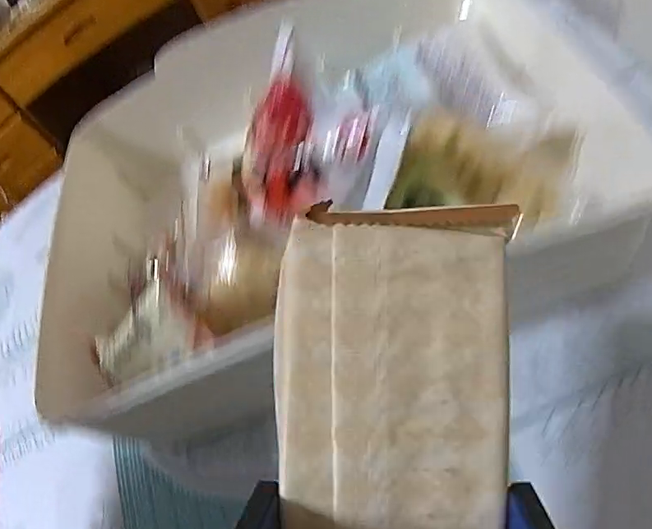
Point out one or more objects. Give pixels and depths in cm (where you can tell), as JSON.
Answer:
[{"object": "tan snack packet", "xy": [393, 446], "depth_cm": 10.8}, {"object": "white bin", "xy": [130, 370]}, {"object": "wooden desk", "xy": [80, 34], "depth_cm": 98.0}]

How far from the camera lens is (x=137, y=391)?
0.209m

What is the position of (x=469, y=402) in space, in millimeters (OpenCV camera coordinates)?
(33, 31, 109)

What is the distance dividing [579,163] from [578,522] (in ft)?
0.655

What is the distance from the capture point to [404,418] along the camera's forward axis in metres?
0.110

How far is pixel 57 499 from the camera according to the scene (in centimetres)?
30.1

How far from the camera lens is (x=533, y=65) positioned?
0.929 feet

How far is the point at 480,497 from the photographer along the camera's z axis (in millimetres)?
102

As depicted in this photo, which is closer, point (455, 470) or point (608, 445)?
point (455, 470)

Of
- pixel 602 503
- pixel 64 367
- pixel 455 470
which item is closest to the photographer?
pixel 455 470

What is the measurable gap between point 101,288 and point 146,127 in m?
0.158

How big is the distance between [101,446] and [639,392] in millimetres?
332

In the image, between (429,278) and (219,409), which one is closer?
(429,278)

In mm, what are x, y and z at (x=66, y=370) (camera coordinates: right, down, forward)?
(-141, 50, 241)

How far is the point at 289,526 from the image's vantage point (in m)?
0.106

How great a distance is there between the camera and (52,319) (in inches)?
9.91

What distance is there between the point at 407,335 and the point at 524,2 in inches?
9.77

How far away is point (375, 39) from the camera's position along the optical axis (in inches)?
14.61
